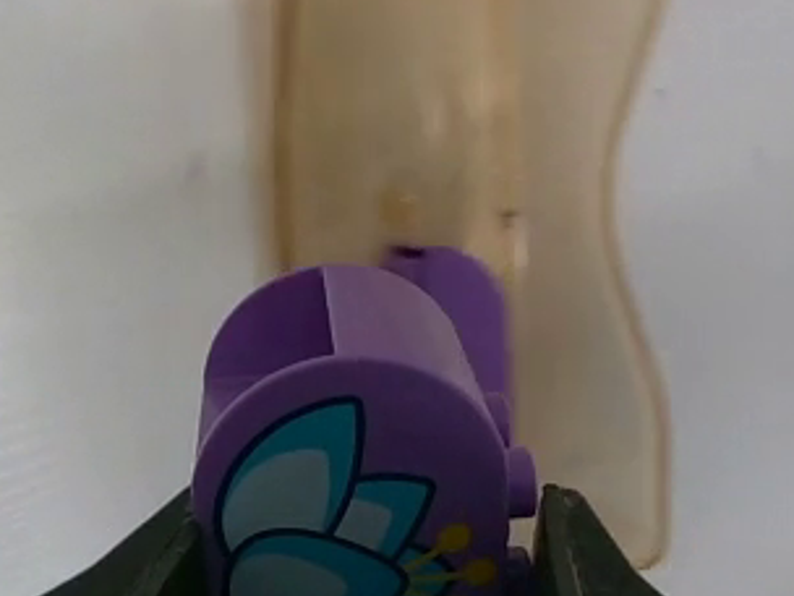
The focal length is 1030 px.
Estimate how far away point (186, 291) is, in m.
0.25
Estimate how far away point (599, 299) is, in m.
0.28
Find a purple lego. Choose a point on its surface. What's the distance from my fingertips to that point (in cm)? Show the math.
Where the fingertips would meet: at (336, 516), depth ≈ 14.9 cm
Purple lego: at (364, 482), depth ≈ 11.6 cm
Ahead = object depth − fingertip depth = 11.6 − 14.9 = -3.3 cm
Right of the fingertips ≈ 0.4 cm
Down from the fingertips ≈ -0.8 cm
Distance = √(ahead² + right² + down²) = √((-3.3)² + 0.4² + (-0.8)²) = 3.4 cm
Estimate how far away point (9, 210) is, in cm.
23.5
